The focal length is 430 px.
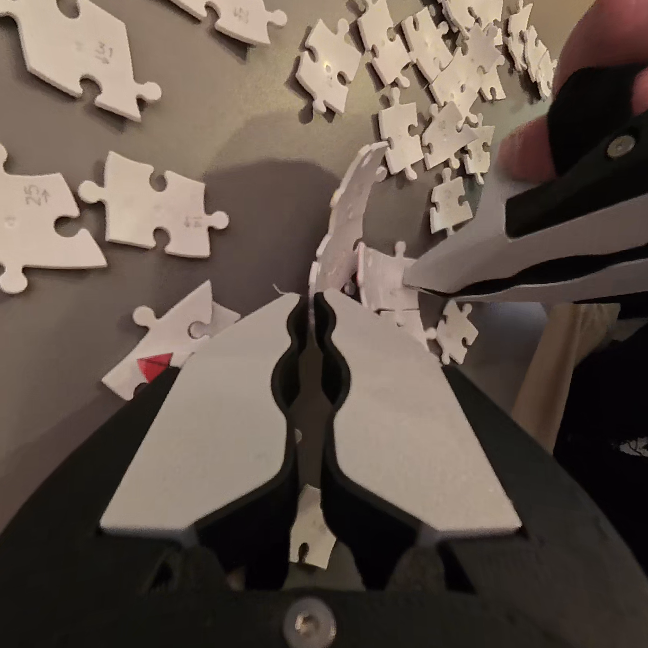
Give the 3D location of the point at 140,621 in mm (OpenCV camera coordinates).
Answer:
(-21, 34, 48)

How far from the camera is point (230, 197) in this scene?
14.4cm

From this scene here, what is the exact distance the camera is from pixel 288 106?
161mm

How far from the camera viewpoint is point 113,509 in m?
0.064

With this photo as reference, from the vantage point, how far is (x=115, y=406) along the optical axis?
0.389 feet

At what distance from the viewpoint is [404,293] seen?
20.1 cm

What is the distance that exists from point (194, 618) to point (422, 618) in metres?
0.027

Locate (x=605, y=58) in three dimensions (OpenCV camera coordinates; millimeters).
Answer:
(78, -74, 123)

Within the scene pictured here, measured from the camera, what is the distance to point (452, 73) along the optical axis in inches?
8.96

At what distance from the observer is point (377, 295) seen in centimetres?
18.7

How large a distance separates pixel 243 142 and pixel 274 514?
0.405ft

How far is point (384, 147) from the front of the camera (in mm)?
145

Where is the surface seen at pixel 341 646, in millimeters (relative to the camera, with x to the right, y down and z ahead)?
(2, 36, 47)

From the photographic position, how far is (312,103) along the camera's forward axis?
16.4cm
